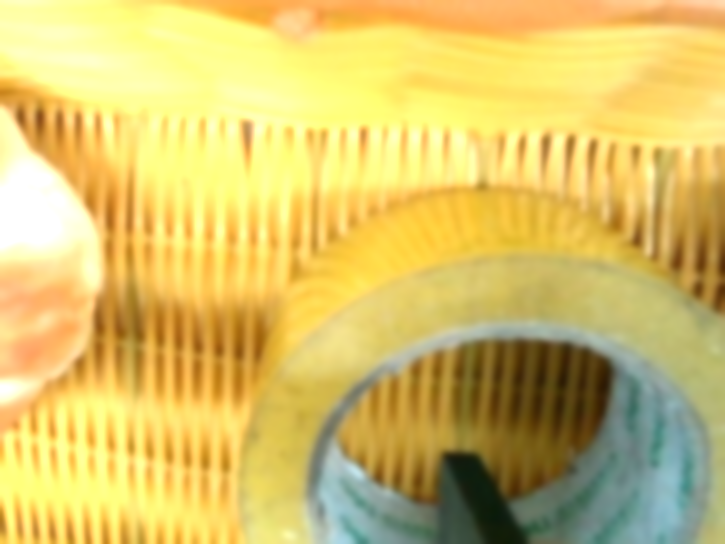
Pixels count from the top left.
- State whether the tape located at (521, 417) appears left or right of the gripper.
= right
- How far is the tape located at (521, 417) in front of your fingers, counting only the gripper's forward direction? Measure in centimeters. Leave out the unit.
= 4
